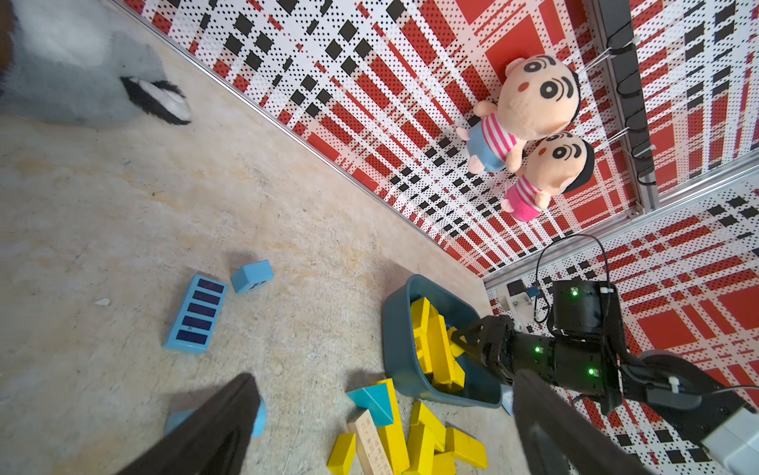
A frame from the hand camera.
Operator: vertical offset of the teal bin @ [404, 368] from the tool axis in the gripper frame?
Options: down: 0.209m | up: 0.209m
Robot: down: 0.209m
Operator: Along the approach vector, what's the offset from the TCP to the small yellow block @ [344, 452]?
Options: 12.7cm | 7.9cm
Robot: 7.9cm
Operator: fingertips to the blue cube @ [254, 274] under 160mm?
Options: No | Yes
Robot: No
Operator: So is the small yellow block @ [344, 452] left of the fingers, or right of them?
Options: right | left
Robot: left
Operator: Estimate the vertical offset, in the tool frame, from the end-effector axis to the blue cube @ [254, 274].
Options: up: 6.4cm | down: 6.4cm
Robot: down: 6.4cm
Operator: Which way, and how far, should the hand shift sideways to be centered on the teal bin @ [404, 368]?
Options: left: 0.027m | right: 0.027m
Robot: right: 0.027m
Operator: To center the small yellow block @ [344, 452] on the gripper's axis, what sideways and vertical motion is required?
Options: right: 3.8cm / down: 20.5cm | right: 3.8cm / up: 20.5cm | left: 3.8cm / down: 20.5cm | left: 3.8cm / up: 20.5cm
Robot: left: 3.8cm / down: 20.5cm
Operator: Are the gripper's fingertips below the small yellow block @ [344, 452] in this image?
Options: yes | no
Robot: no
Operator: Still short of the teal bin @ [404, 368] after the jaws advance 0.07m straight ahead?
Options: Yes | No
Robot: Yes
